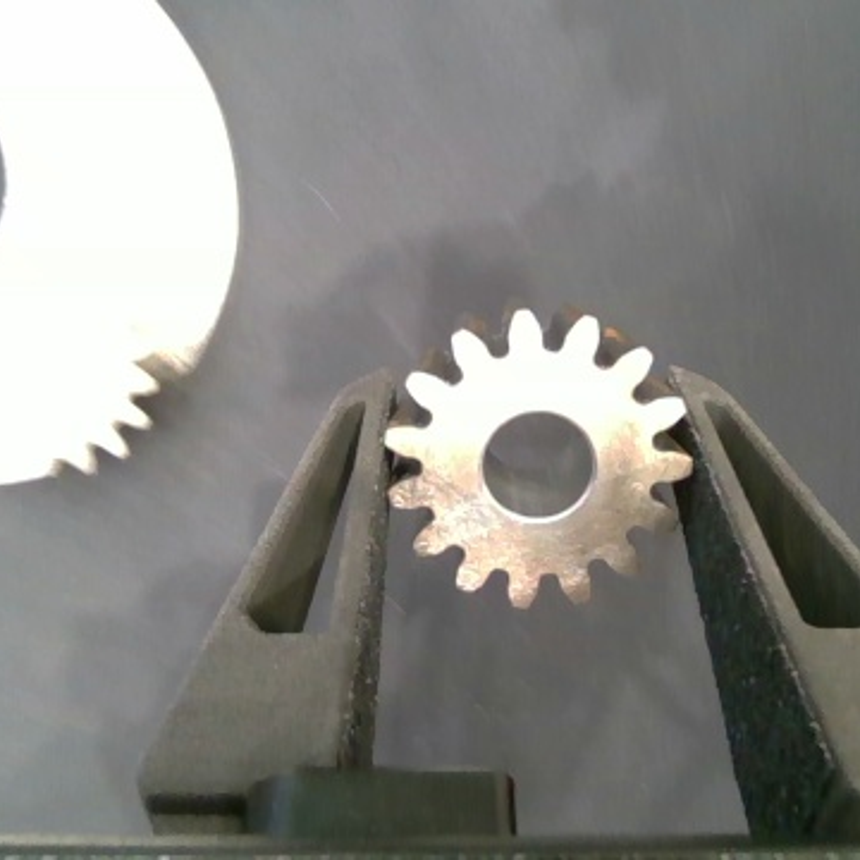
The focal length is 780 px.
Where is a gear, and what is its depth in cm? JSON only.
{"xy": [536, 381], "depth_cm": 10.1}
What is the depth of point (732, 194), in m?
0.187
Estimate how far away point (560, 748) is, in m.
0.211
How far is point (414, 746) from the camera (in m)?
0.210
